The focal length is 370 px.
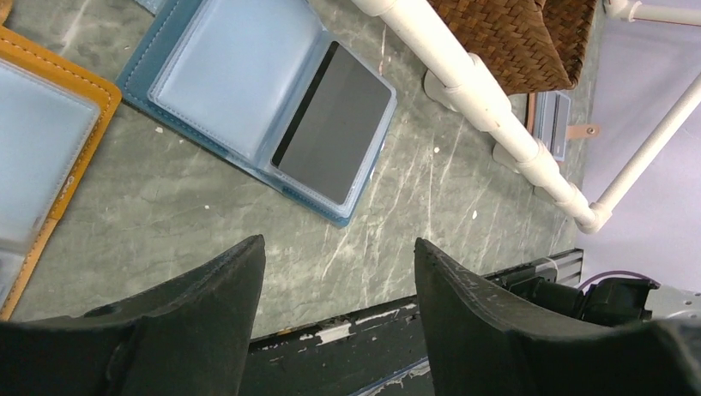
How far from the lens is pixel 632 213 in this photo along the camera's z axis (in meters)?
0.686

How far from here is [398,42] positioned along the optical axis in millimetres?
284

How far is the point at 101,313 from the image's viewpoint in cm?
7.4

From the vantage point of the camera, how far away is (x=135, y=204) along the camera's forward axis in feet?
0.563

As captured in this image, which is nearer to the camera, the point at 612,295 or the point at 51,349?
the point at 51,349

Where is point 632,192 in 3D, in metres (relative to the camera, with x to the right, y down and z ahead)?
(0.533, -0.010, 0.687)

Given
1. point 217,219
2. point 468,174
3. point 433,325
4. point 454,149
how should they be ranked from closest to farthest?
point 433,325
point 217,219
point 454,149
point 468,174

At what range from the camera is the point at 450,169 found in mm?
356

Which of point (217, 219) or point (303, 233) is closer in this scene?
point (217, 219)

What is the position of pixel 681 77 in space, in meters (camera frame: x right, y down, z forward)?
(0.582, -0.212, 0.639)

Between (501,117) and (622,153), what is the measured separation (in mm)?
575

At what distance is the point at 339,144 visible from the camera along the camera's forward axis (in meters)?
0.227

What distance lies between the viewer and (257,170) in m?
0.207

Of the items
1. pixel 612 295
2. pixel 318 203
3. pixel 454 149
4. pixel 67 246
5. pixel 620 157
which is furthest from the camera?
pixel 620 157

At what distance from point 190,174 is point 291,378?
15.2 centimetres

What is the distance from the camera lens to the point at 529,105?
46.6 cm

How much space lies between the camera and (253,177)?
212mm

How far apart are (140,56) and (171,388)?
0.466 ft

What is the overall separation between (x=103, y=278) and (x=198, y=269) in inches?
3.66

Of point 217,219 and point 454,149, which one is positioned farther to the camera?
point 454,149

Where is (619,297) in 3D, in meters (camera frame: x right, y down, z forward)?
(0.327, 0.121, 0.440)

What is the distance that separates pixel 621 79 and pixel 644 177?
7.69 inches
